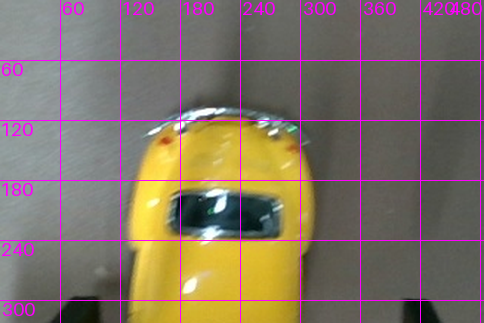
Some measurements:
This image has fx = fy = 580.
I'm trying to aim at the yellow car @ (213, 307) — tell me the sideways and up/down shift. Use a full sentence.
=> Lining the jaws up with the yellow car @ (213, 307) requires a translation of 0.6 centimeters to the left and 2.0 centimeters up.
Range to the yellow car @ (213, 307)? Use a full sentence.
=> The yellow car @ (213, 307) has a depth from the camera of 12.6 centimeters.
